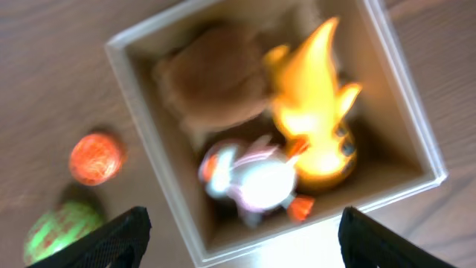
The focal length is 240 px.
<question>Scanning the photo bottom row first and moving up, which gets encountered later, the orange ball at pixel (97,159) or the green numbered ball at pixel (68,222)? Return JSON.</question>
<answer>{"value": "the orange ball"}</answer>
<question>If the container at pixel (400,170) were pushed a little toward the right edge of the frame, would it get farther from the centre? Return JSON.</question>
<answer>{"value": "yes"}</answer>
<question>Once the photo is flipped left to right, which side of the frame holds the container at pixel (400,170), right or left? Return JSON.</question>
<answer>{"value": "left"}</answer>
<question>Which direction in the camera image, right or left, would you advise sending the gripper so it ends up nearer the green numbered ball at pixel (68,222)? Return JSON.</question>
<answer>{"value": "left"}</answer>
